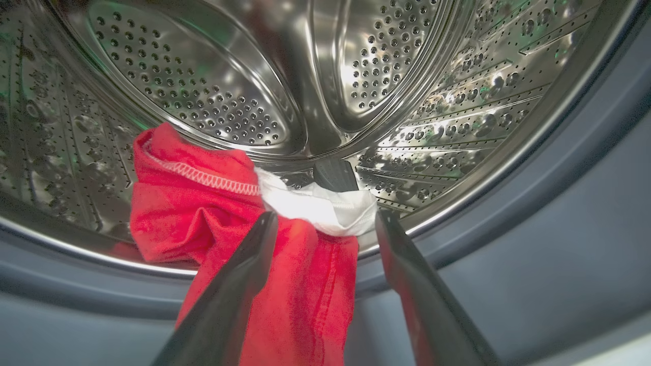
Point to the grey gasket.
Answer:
(508,203)

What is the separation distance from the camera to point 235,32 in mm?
306

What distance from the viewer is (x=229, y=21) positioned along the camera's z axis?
296 mm
